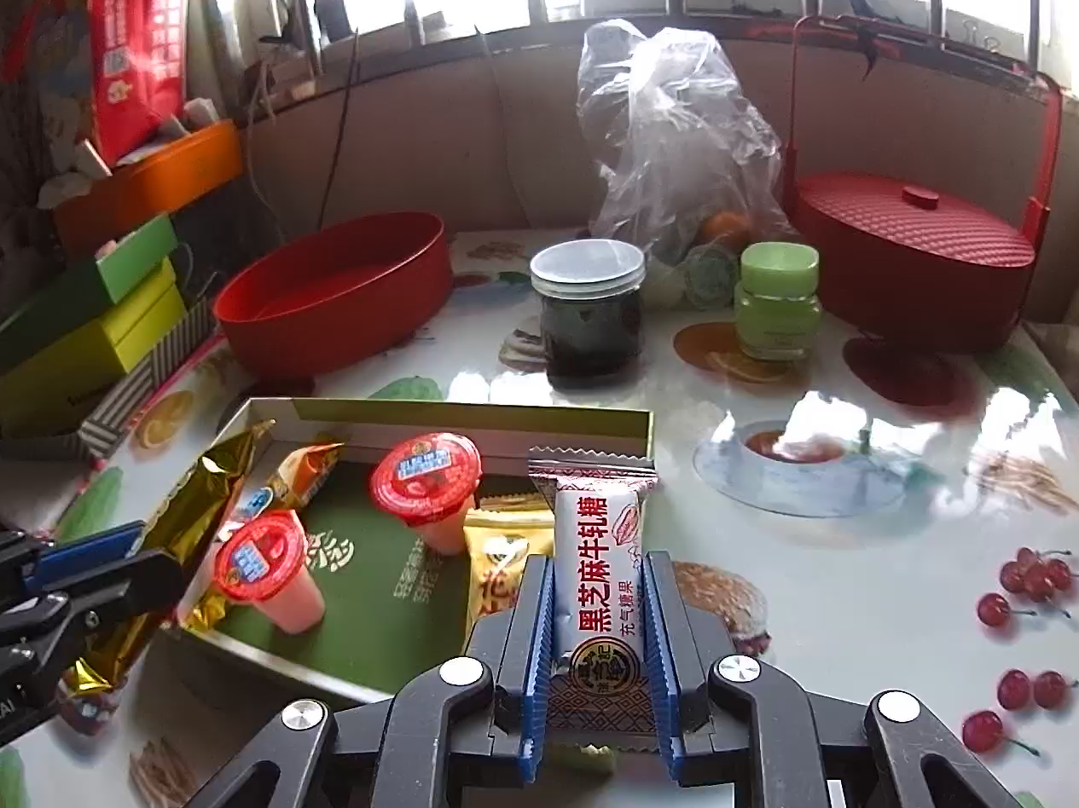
When the white black-sesame nougat bar at <596, 578> is moved over to the green jar at <775, 301>, does it end up farther from the camera or closer to it?
Farther.
The red lidded basket at <919, 254> stays put while the white black-sesame nougat bar at <596, 578> is moved to it. Is that move closer to the camera or farther from the camera?
Farther.
For the red lidded basket at <919, 254> to end up at the dark jar at <590, 318>, does it shift right or left?
Left.
If the white black-sesame nougat bar at <596, 578> were picked up and set down at the red lidded basket at <919, 254>, which way would it have moved across the image: left or right?
Right.
Looking at the frame, which way is the white black-sesame nougat bar at <596, 578> from the dark jar at <590, 318>, up or down?
Down.
camera-relative depth of the dark jar at <590, 318> versus the white black-sesame nougat bar at <596, 578>: farther or closer?
Farther.
Is the dark jar at <590, 318> too wide for gripper fingers that max out at 0.1 metres? True or false?
False.
